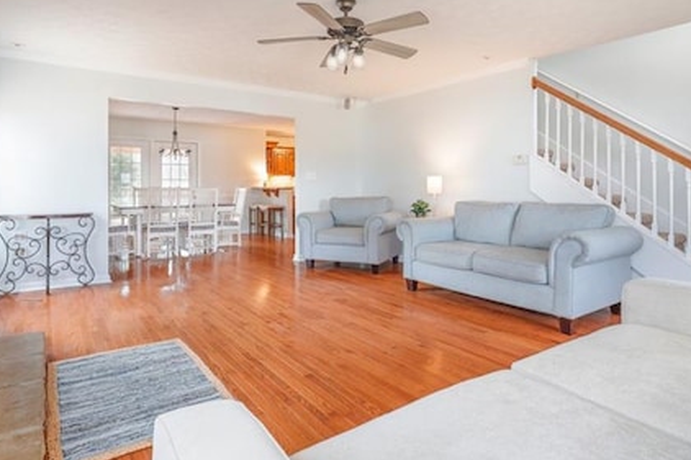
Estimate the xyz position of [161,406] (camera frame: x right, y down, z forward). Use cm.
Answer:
(-87, 82, 213)

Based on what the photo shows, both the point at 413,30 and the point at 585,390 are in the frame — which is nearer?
the point at 585,390

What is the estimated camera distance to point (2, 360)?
7.88 feet

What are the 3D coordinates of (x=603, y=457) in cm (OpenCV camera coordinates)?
(54, 47, 101)

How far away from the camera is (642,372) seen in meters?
1.41

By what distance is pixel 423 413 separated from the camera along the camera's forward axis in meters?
1.19

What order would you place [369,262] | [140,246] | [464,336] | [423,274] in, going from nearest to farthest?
1. [464,336]
2. [423,274]
3. [369,262]
4. [140,246]

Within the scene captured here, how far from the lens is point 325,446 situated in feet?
3.48

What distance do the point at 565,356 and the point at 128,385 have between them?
6.79 ft

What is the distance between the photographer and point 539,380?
4.58 feet

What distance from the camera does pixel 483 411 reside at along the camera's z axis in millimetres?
1192

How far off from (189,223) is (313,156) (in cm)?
199

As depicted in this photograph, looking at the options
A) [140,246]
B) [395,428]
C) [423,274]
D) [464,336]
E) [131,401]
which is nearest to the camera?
[395,428]

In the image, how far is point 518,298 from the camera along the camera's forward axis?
3.47 m

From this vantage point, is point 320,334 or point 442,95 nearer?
point 320,334

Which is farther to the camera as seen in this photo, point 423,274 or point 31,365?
point 423,274

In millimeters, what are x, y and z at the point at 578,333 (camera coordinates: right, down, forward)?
(1645, 709, 3274)

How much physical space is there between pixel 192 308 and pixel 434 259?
7.12 feet

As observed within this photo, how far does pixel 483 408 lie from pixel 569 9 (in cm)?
320

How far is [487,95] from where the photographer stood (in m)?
5.06

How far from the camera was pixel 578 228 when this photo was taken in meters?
3.69

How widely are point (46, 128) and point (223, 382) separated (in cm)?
351

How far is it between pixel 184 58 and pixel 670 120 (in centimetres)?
508
